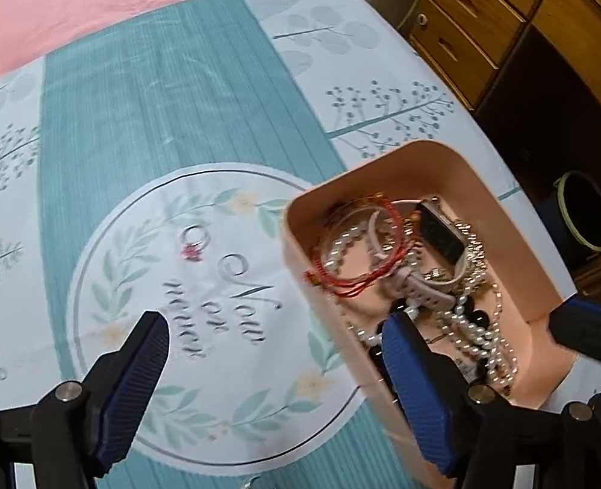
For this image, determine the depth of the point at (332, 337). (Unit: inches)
Looks like 8 in.
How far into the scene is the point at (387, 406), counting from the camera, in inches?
Roughly 7 in from the viewpoint.
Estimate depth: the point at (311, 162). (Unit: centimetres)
27 cm.
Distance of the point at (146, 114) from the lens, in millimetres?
273 mm or so.
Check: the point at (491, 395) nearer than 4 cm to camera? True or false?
False.
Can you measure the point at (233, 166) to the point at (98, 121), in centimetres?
Estimated: 13 cm.
